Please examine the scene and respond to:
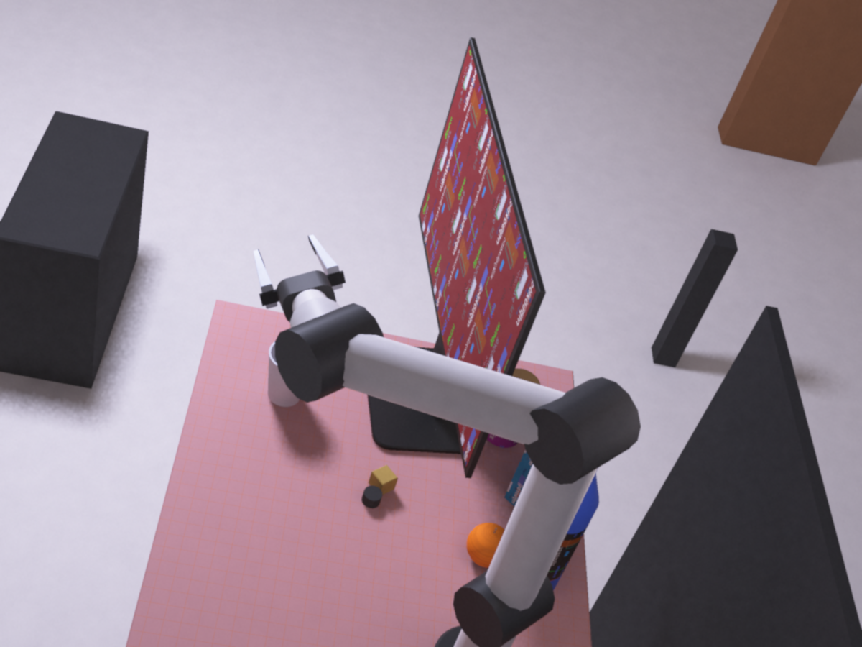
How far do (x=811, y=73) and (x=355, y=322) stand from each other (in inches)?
133.96

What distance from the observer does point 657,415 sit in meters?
3.318

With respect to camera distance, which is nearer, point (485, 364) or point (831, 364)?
point (485, 364)

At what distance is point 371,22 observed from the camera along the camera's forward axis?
177.71 inches

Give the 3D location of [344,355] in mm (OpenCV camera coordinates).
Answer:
(-92, 34, 1271)

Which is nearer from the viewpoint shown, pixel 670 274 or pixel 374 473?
pixel 374 473

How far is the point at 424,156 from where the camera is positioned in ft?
12.994

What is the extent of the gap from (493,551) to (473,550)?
0.029 meters

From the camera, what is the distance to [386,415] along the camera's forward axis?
1839 millimetres

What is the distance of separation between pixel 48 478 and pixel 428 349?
3.835 feet

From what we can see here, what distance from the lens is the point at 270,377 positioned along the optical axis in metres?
1.785

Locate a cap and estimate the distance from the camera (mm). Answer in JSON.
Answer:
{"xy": [371, 497], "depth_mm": 1707}

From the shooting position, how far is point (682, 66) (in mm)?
4844

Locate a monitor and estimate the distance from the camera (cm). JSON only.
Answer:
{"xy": [470, 266], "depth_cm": 165.9}

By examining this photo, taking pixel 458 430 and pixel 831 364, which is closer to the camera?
pixel 458 430

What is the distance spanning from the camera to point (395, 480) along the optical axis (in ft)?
5.679

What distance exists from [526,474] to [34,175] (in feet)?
5.219

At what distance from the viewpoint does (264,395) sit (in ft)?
5.981

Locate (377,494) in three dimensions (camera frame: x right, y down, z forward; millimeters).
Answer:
(-77, 245, 1712)
